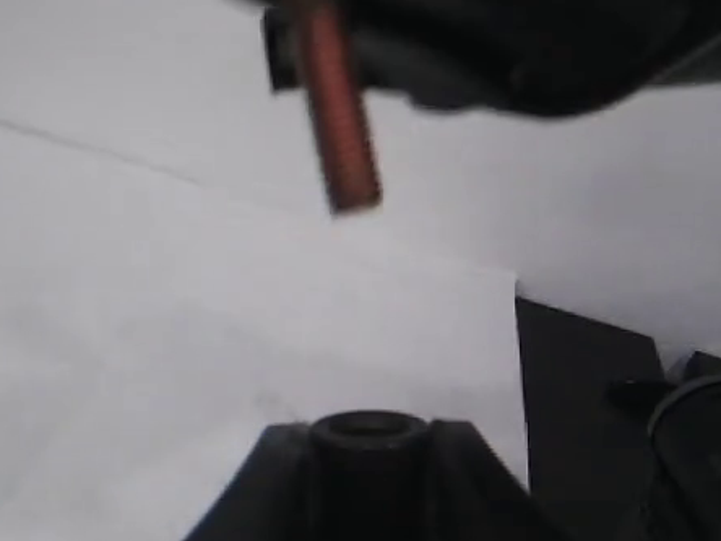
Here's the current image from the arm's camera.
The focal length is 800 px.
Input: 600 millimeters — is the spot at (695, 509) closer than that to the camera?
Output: Yep
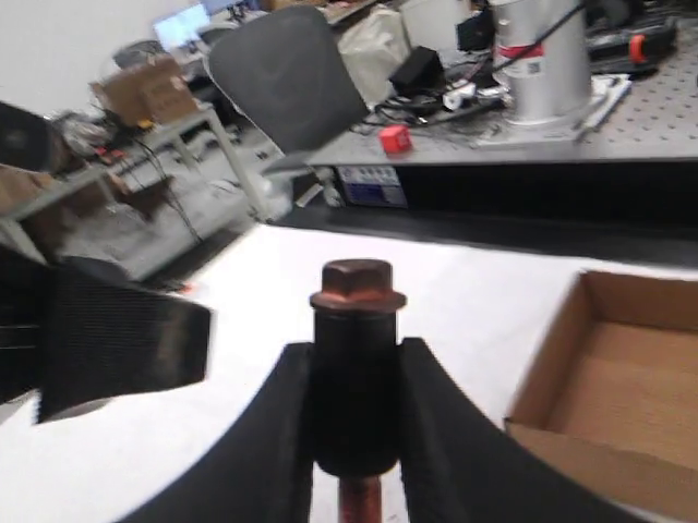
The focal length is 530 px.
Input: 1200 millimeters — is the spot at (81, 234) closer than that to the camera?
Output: Nope
